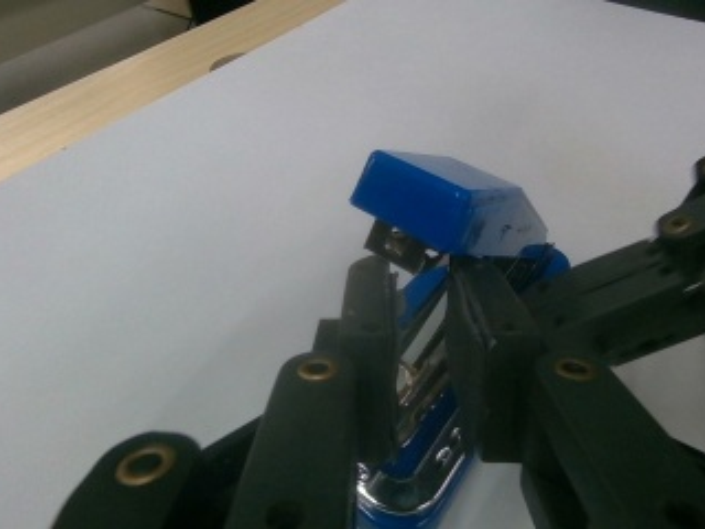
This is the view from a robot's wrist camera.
### Work out how far the point at (228, 80) is from the camera's viewpoint. I need it in centimeters. No need to be exact. Just the number.
31

### Work out how far the point at (695, 380) is from the camera's viewpoint. I need it in centimeters. No need to be exact. Just the number.
17

### Work out how far the point at (58, 25) is from the camera's viewpoint. I need it in centimeters. No need to be exact. Just the number.
126

### Work out how far the point at (221, 115) is from the camera's viewpoint. I need it in centimeters. No need to be exact. Just the number.
29

### Work out how far the point at (399, 89) is from the camera's viewpoint. I need it in centimeters. No need to be exact. Just the number.
31

### Work out how far the point at (626, 199) is from the camera's viewpoint. I need it in centimeters. No need to be exact. Just the number.
24

### Roughly how far is the point at (221, 115) from the point at (426, 349) in the actual scene? I need it in centimeters. No need to be exact. Just the number.
21

